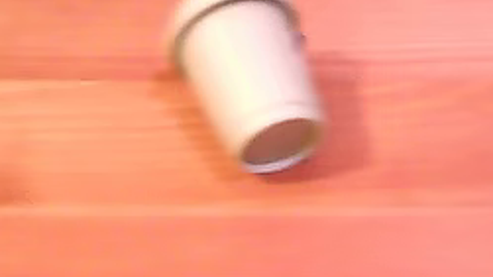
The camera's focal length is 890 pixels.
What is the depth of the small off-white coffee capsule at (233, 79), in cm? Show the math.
Physical size: about 2.9 cm
Endpoints: (195, 91), (306, 58)
Size in pixels = sqrt((306 - 195)^2 + (91 - 58)^2) = 116 px
Distance from the camera = focal length * physical size / size in pixels = 890 * 2.9 / 116 = 22.2 cm
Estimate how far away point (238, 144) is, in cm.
21.4
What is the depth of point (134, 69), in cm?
25.8
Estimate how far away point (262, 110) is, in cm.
21.1
